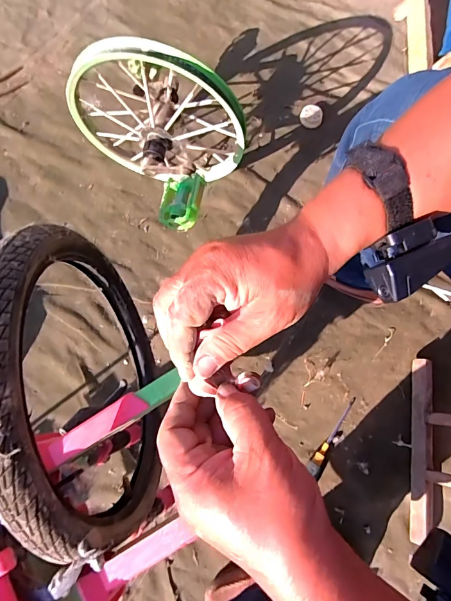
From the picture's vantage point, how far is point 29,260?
346 mm

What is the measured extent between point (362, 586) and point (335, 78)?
1.03m

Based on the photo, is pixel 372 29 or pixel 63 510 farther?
pixel 372 29

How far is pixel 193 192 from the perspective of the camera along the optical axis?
23.21 inches

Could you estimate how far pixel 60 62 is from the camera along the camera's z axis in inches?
35.89

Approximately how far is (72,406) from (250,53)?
0.92 meters

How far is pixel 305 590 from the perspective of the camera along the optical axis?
0.18m

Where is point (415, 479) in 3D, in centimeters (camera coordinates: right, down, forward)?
(34.3, 32.3, 63.4)

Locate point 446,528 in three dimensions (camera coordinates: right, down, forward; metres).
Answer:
(0.401, 0.414, 0.633)

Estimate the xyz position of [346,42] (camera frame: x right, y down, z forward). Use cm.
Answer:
(31.0, -66.0, 91.9)

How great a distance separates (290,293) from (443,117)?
0.517ft

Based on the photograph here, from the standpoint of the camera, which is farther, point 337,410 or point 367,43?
point 367,43

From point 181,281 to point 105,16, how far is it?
3.365ft

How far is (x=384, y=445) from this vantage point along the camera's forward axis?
67.6 cm

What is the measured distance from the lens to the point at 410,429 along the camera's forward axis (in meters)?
0.68

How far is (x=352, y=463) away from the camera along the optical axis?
66.5cm

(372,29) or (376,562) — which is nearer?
(376,562)

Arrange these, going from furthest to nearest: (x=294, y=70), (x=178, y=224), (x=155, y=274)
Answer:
(x=294, y=70) > (x=155, y=274) > (x=178, y=224)

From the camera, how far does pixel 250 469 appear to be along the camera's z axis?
0.21 metres

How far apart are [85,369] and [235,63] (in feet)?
2.67

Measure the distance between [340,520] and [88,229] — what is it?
0.76 meters

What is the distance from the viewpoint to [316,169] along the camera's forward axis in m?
0.85

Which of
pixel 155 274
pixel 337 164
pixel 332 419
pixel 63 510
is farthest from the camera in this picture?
pixel 155 274
